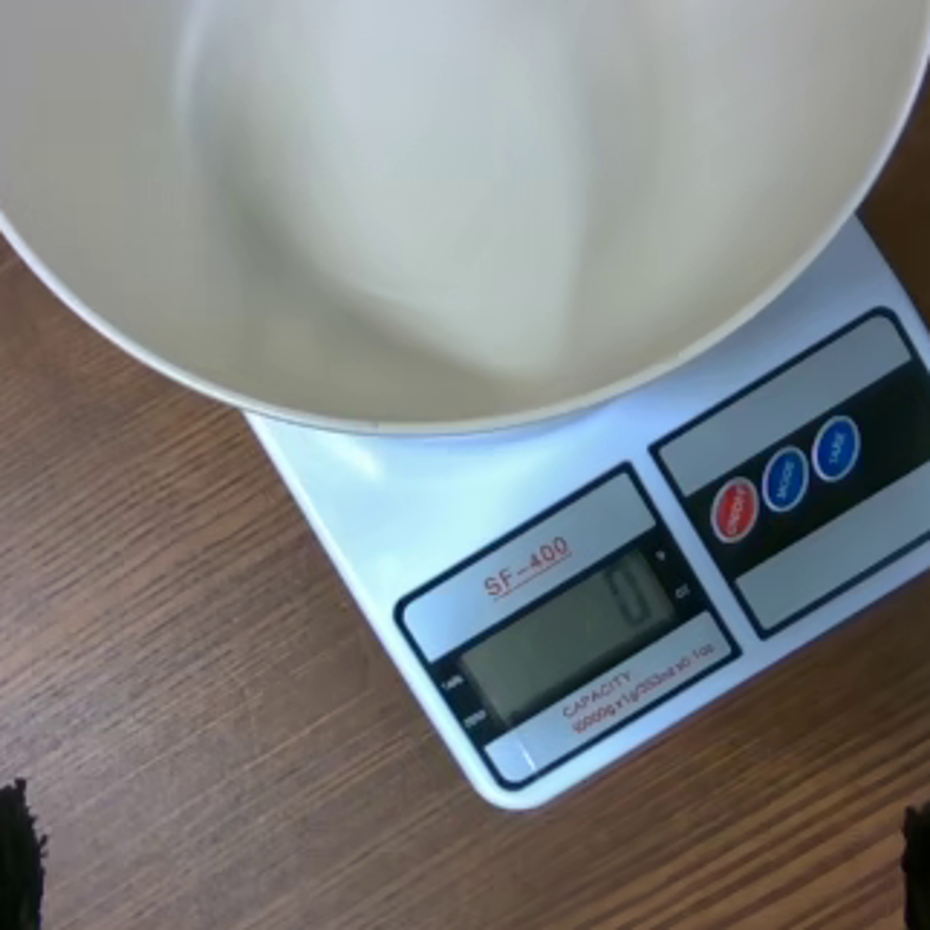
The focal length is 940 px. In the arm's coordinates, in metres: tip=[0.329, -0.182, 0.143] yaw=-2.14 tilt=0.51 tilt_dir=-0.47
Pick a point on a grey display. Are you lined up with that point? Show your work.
Grey display: pixel (613, 610)
Spot straight below the gripper: (521, 681)
Error right in the image ≈ 0.023 m
Error up in the image ≈ 0.018 m
Image right, in the arm's axes = (cos(yaw), sin(yaw)) = (cos(-2.14), sin(-2.14)) = (-0.539, -0.842)
Image up, in the arm's axes = (-sin(yaw), cos(yaw)) = (0.842, -0.539)
Move = error right · image right + error up · image up = 0.023 · (-0.539, -0.842) + 0.018 · (0.842, -0.539) = (0.003, -0.029) m
New position = tip + move = (0.329, -0.182) + (0.003, -0.029) = (0.332, -0.211) m
Distance to move = √(0.003² + (-0.029)²) = 0.029 m
Lined up (within 0.02 m)? 0.029 ≥ 0.02, so no
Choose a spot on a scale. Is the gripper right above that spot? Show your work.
Scale: pixel (593, 558)
Spot straight below the gripper: (521, 681)
Error right in the image ≈ 0.017 m
Error up in the image ≈ 0.030 m
Image right, in the arm's axes = (cos(yaw), sin(yaw)) = (cos(-2.14), sin(-2.14)) = (-0.539, -0.842)
Image up, in the arm's axes = (-sin(yaw), cos(yaw)) = (0.842, -0.539)
Move = error right · image right + error up · image up = 0.017 · (-0.539, -0.842) + 0.030 · (0.842, -0.539) = (0.016, -0.030) m
New position = tip + move = (0.329, -0.182) + (0.016, -0.030) = (0.345, -0.212) m
Distance to move = √(0.016² + (-0.030)²) = 0.034 m
Lined up (within 0.02 m)? 0.034 ≥ 0.02, so no
